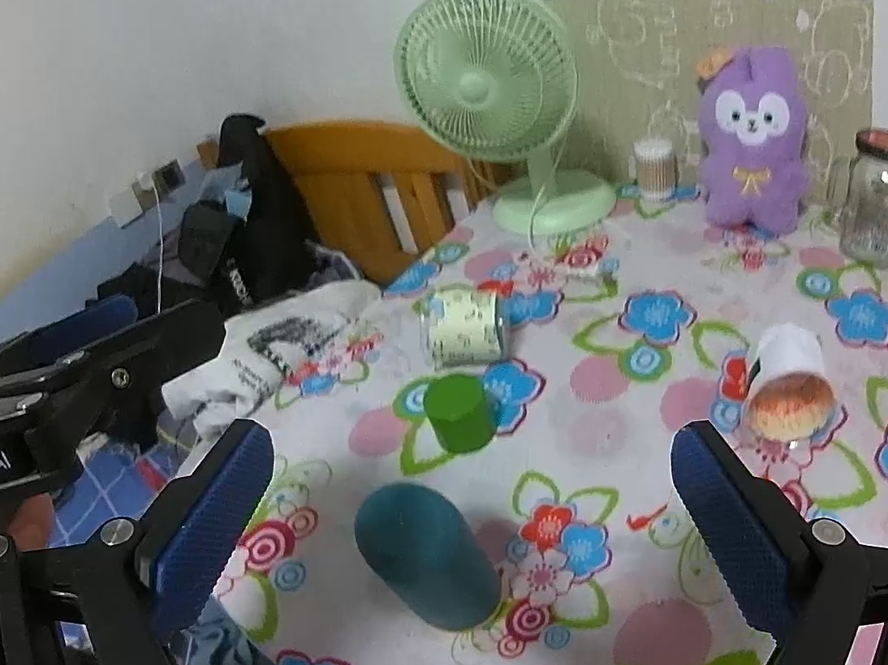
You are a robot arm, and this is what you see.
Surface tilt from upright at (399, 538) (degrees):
86°
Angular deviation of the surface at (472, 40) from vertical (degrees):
9°
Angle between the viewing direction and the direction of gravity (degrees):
53°
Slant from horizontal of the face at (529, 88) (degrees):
82°
